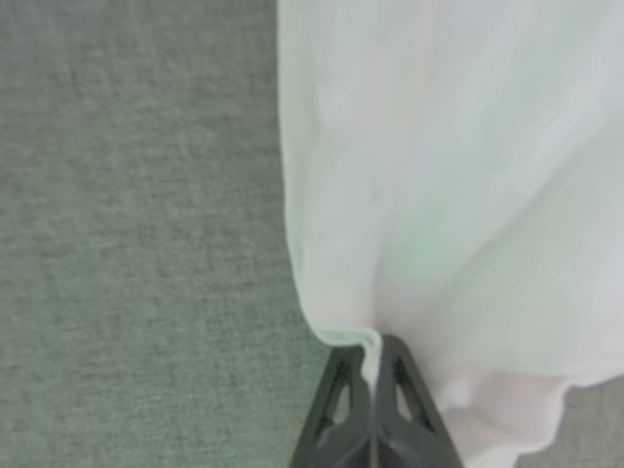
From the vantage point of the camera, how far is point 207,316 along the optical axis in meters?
0.104

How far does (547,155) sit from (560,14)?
0.072ft

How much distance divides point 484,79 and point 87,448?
10.6cm

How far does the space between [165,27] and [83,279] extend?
4.6 cm

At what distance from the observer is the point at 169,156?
96 mm

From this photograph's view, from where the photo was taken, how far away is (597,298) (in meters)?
0.095

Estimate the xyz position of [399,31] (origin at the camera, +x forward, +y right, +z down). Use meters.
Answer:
(0.087, 0.014, -0.031)

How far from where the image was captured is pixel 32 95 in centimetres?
9.4

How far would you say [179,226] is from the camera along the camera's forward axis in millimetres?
99

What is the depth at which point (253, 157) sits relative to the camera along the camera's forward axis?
0.312 feet

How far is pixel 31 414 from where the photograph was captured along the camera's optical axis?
4.36 inches

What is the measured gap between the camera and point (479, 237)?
9.5 centimetres

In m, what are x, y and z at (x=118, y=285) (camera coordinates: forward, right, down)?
(0.102, -0.035, 0.010)

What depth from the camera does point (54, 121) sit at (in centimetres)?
9.5

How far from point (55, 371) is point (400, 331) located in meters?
0.068

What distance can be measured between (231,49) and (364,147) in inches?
1.02

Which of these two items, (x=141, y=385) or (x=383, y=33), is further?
(x=141, y=385)

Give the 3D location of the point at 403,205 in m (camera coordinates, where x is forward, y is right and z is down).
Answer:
(0.094, 0.016, -0.005)
